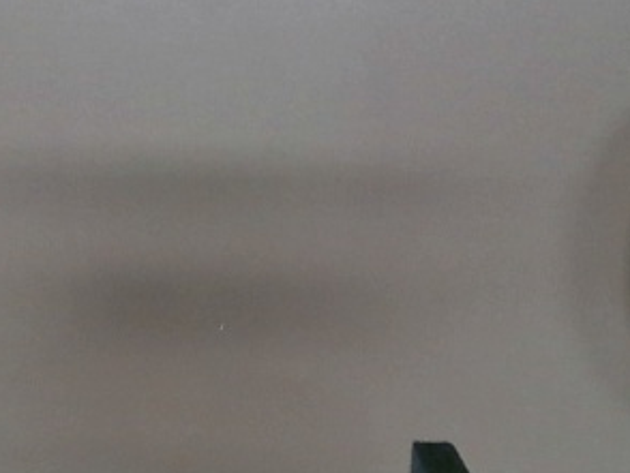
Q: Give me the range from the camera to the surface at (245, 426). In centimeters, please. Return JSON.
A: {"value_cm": 59.3}
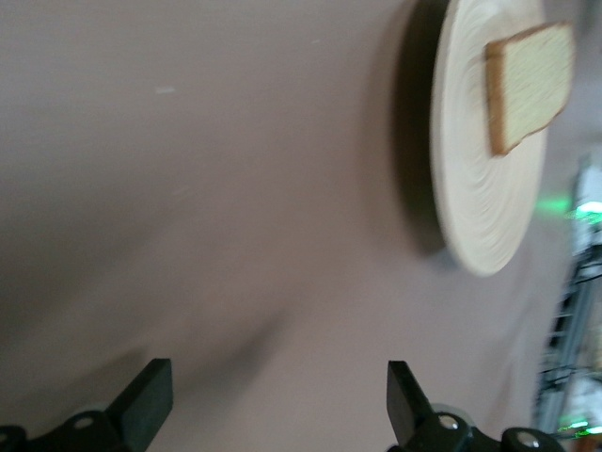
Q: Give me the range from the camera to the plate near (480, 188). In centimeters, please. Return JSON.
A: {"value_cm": 36.8}
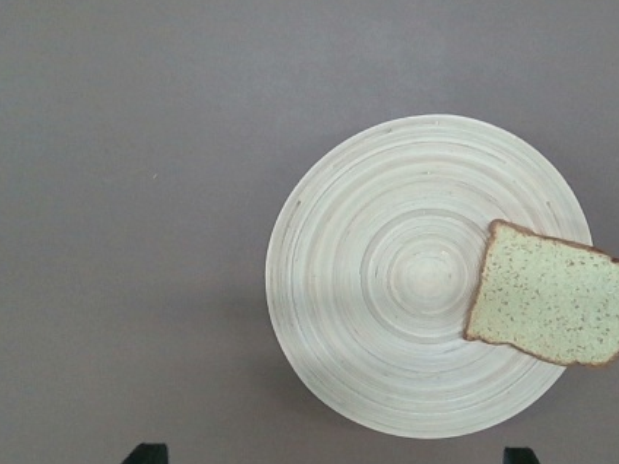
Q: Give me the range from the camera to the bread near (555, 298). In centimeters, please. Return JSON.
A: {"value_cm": 48.1}
